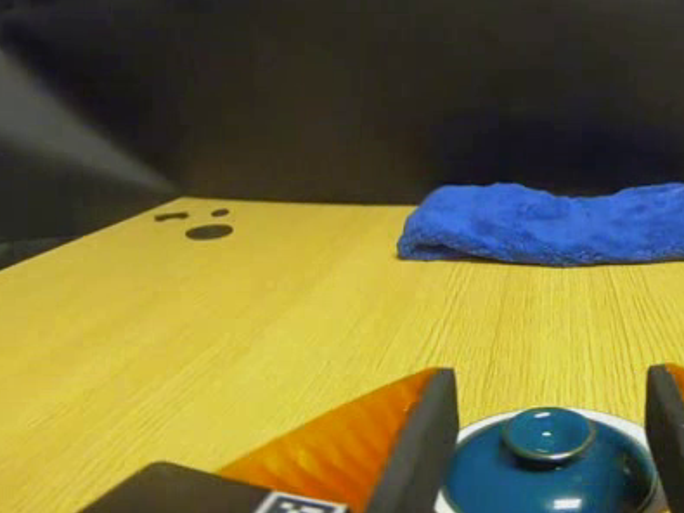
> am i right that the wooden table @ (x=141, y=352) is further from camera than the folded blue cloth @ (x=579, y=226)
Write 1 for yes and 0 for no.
0
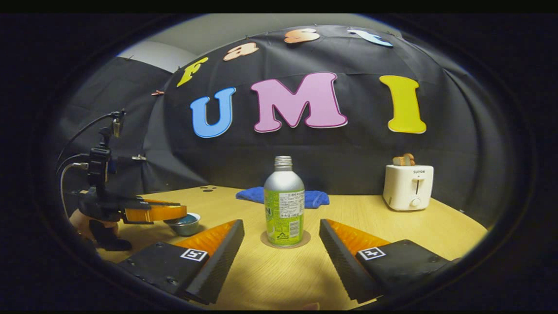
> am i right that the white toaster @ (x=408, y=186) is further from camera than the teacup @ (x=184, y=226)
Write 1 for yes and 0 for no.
1
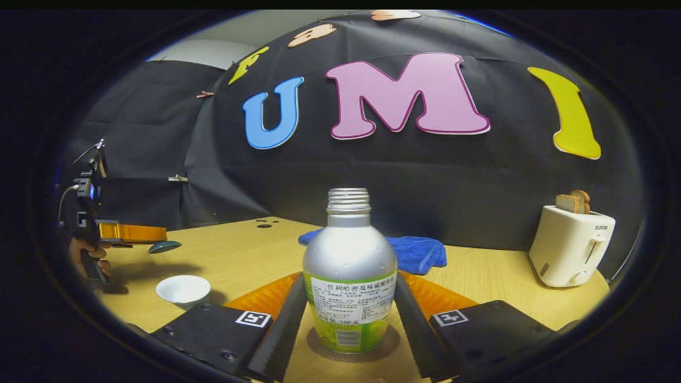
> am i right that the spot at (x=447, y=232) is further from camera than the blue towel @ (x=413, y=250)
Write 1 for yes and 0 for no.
1
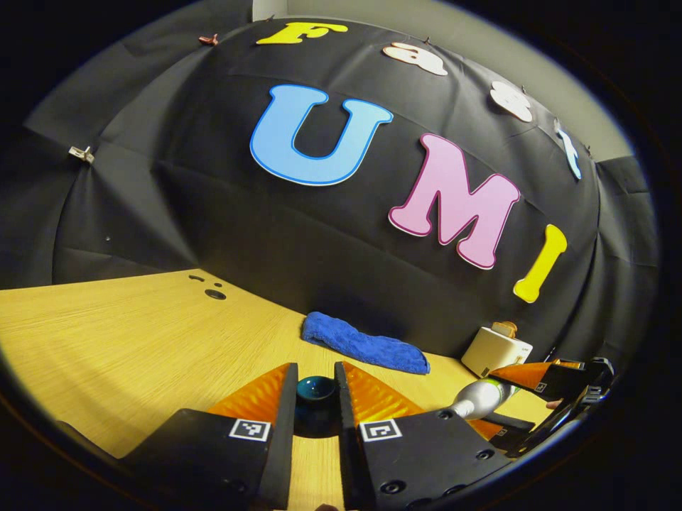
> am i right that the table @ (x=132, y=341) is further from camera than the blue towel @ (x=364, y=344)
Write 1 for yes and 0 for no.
0
